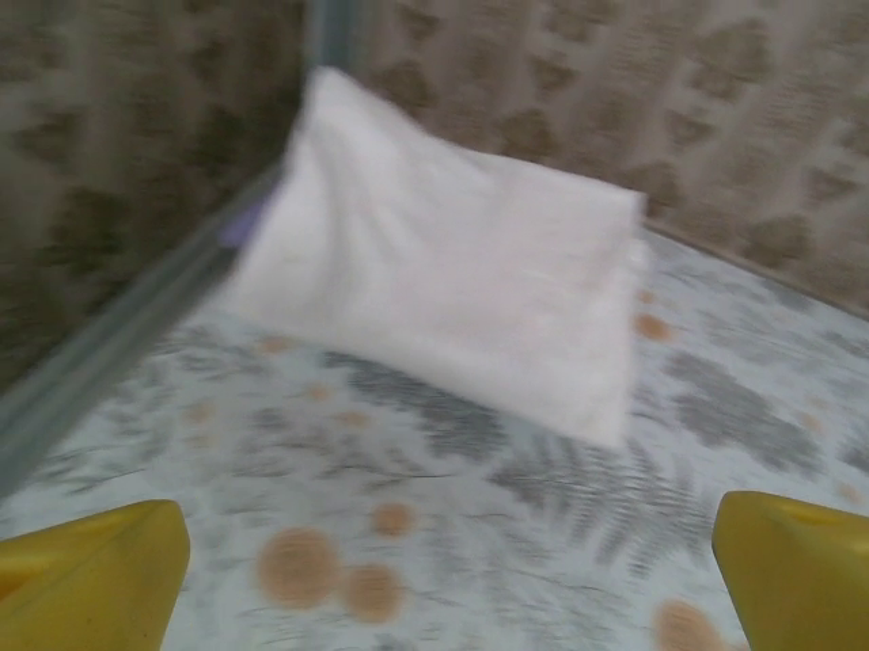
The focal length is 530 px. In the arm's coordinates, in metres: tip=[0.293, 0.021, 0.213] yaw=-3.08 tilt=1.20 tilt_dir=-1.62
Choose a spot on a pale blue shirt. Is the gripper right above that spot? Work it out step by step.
Pale blue shirt: pixel (249, 220)
Going straight down, the gripper lands: below the image
Error right in the image ≈ -0.102 m
Error up in the image ≈ 0.281 m
Image right, in the arm's axes = (cos(yaw), sin(yaw)) = (cos(-3.08), sin(-3.08)) = (-0.998, -0.062)
Image up, in the arm's axes = (-sin(yaw), cos(yaw)) = (0.062, -0.998)
Move = error right × image right + error up × image up = -0.102 × (-0.998, -0.062) + 0.281 × (0.062, -0.998) = (0.119, -0.274) m
New position = tip + move = (0.293, 0.021) + (0.119, -0.274) = (0.412, -0.253) m
Length of the move = √(0.119² + (-0.274)²) = 0.299 m
Lined up (within 0.02 m)? 0.299 ≥ 0.02, so no
